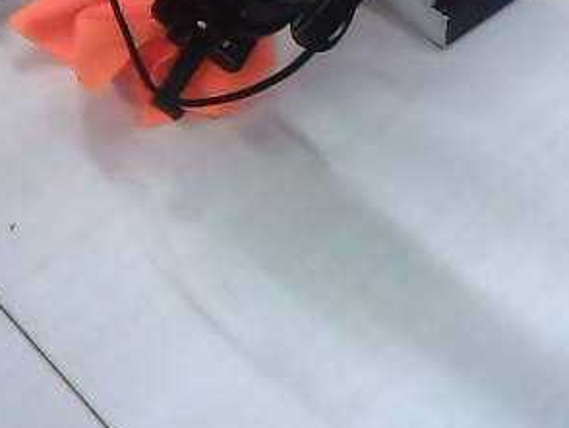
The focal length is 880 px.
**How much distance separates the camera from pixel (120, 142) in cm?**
56.1 cm.

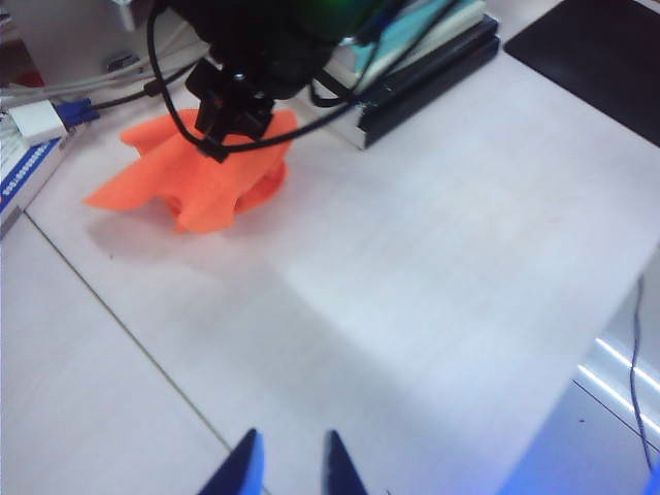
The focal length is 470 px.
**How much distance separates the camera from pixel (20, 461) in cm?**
35.5 cm.

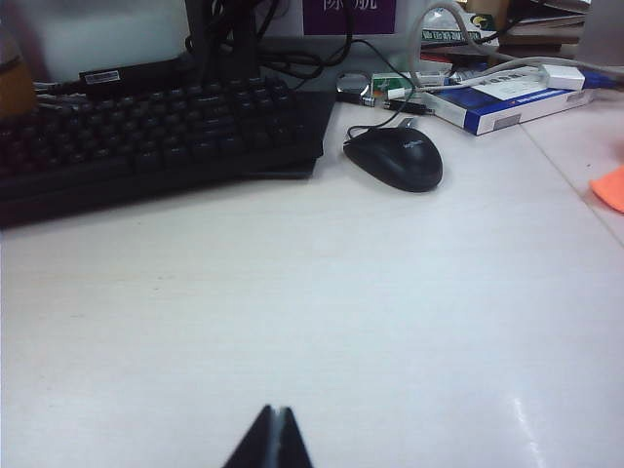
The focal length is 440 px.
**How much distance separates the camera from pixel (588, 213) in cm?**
36.2 cm.

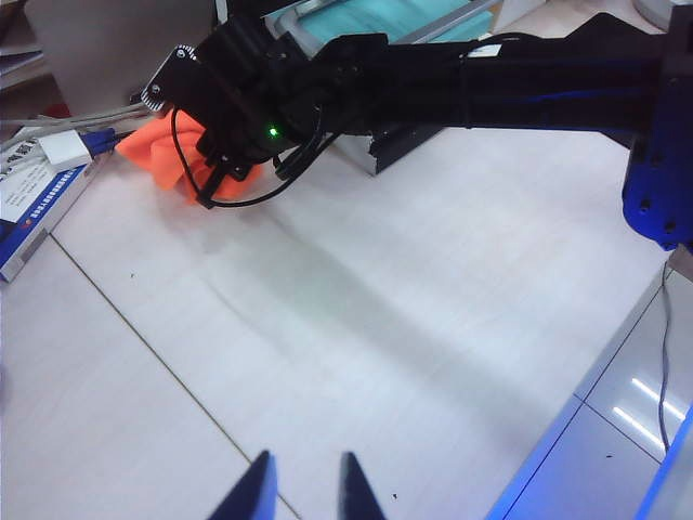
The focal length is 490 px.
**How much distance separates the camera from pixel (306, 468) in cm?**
41.4 cm.

